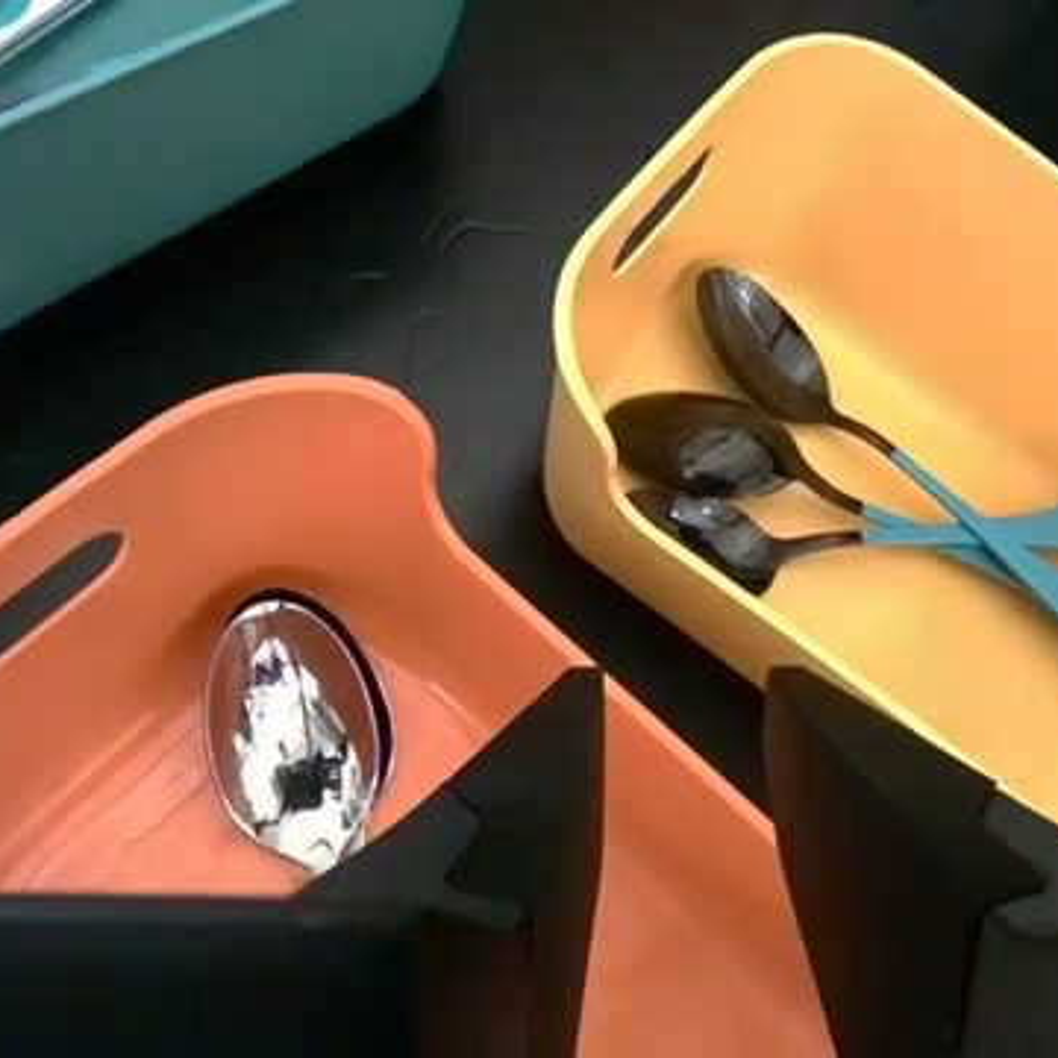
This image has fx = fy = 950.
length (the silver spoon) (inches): 2
